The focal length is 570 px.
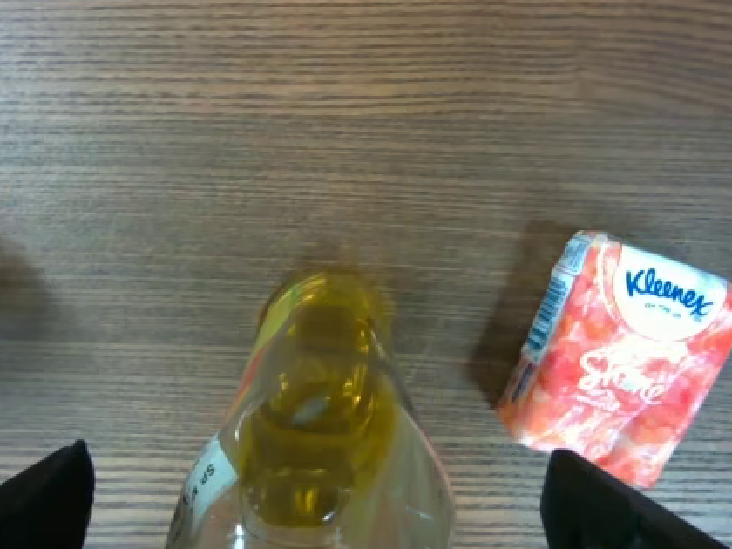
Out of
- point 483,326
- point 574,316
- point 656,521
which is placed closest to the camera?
point 656,521

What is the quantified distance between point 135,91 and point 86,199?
4.2 centimetres

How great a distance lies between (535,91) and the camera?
19.6 cm

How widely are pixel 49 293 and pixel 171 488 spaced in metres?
0.089

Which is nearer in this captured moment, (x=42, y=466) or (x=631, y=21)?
(x=42, y=466)

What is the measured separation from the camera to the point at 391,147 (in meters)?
0.196

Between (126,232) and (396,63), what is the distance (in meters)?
0.111

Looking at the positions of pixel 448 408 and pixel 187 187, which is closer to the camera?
pixel 187 187

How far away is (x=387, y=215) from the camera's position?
20.0 centimetres

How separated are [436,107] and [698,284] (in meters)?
0.100

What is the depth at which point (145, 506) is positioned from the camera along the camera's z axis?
0.709 ft

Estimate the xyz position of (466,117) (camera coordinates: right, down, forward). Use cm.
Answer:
(3.4, -5.4, 19.6)

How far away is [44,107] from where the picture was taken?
0.186 metres

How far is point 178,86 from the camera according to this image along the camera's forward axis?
0.616 feet

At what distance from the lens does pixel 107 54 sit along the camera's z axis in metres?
0.184

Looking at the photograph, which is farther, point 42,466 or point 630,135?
point 630,135

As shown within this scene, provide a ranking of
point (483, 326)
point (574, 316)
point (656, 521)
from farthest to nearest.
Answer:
point (483, 326)
point (574, 316)
point (656, 521)

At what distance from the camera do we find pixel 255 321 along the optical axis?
205mm

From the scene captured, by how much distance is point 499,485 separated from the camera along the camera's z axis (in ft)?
0.730

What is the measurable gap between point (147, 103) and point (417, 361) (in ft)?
0.436

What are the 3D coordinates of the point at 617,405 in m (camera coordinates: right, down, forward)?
(0.081, 0.042, 0.190)

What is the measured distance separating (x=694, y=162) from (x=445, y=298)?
0.097 metres

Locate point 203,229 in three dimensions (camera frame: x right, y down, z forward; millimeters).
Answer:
(-58, -16, 197)
